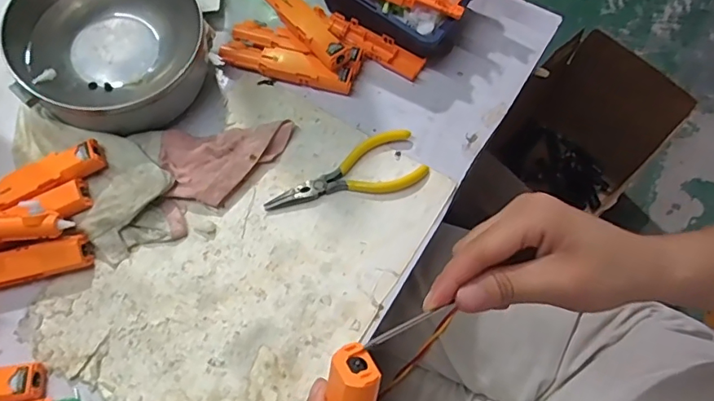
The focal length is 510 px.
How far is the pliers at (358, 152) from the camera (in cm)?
41.0
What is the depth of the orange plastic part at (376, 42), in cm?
47.2
